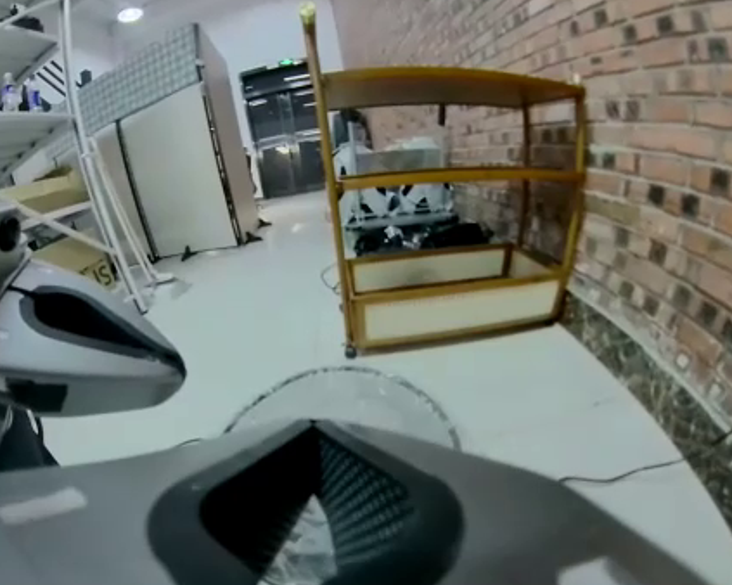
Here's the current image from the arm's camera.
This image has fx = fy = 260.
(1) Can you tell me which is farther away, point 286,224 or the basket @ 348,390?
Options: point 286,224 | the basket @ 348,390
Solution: point 286,224
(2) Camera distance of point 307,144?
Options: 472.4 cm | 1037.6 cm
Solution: 472.4 cm
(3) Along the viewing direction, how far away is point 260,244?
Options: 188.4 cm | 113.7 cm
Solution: 188.4 cm
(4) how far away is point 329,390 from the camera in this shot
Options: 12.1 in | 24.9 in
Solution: 12.1 in
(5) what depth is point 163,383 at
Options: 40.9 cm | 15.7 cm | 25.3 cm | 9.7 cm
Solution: 9.7 cm
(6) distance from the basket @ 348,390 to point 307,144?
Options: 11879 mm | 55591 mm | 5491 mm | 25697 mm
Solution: 5491 mm
